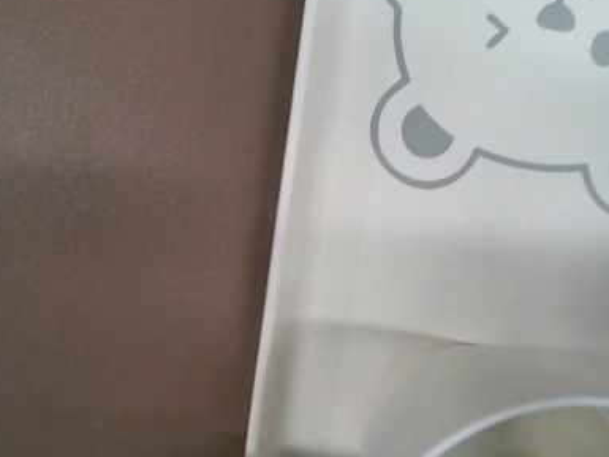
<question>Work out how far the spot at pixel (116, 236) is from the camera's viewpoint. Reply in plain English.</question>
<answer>The depth is 183 mm.</answer>
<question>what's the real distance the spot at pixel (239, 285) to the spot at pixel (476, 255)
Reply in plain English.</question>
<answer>About 70 mm, straight-line.</answer>
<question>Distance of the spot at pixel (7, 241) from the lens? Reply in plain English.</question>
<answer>Close to 183 mm.</answer>
